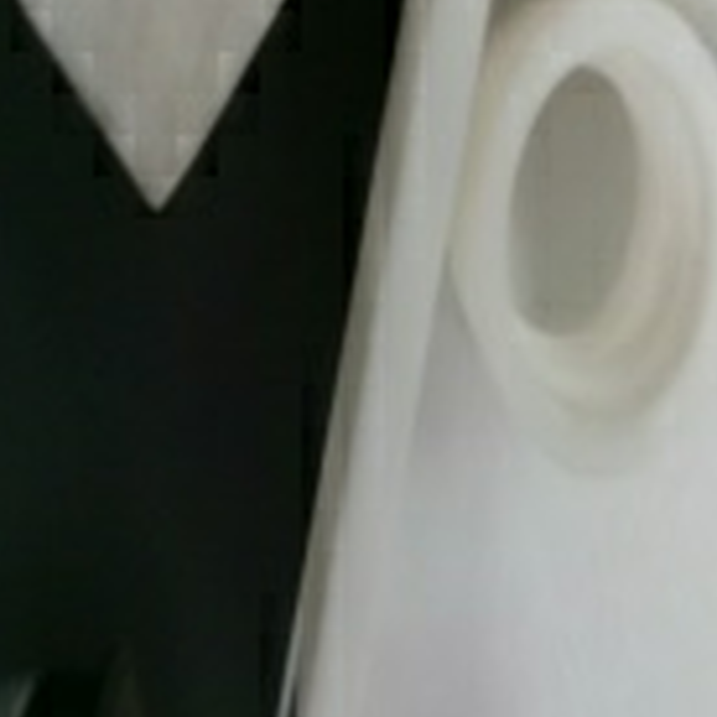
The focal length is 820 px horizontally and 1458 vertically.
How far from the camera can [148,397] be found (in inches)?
4.83

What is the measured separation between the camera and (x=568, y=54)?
0.10 meters

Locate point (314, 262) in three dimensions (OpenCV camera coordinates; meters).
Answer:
(-0.006, -0.008, 0.121)

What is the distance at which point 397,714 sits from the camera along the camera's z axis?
13.1 centimetres

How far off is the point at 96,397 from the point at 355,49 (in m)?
0.05

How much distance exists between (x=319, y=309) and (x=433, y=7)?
37mm

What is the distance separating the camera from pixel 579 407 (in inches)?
4.07

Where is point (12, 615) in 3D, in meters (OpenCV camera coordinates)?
(-0.050, 0.021, 0.126)

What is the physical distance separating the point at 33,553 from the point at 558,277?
8.0 centimetres

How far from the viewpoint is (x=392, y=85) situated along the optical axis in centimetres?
11.6

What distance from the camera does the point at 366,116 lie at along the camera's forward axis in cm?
11.9

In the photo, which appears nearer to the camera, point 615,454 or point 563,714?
point 615,454

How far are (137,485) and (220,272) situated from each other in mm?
22

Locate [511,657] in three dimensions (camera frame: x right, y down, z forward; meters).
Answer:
(0.024, 0.027, 0.131)

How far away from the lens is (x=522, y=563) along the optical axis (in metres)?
0.13

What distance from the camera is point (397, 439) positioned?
0.10 metres

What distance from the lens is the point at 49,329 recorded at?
0.12 meters

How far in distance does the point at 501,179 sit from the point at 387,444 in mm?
23

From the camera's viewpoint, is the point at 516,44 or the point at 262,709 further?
the point at 262,709

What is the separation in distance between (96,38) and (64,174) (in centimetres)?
2.8

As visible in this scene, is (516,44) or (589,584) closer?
(516,44)
